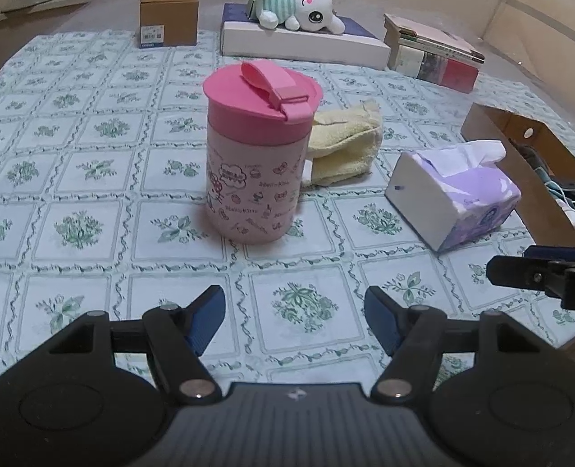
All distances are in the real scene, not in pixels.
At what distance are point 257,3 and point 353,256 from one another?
549mm

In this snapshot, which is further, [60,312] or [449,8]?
[449,8]

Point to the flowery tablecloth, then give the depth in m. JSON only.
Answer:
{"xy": [79, 151], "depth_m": 0.337}

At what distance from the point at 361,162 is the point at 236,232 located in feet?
0.54

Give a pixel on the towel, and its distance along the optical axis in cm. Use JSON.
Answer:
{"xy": [345, 146], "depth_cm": 34.4}

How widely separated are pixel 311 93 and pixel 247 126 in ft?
0.18

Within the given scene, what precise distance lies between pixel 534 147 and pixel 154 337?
29.44 inches

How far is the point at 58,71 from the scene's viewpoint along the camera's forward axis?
0.46m

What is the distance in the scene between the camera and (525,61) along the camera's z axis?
4.028 feet

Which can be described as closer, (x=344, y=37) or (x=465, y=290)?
(x=465, y=290)

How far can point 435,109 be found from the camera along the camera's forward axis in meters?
0.57

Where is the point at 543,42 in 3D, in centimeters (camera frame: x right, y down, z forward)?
(125.9, -91.6, 108.8)

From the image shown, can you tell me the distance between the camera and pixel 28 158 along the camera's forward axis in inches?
12.26

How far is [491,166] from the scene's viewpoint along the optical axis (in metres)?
0.33

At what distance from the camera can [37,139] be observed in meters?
0.34

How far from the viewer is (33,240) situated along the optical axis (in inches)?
9.80

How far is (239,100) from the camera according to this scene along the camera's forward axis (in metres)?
0.21

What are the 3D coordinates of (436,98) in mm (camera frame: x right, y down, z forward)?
(308, -274, 605)

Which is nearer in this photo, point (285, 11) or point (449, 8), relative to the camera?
point (285, 11)
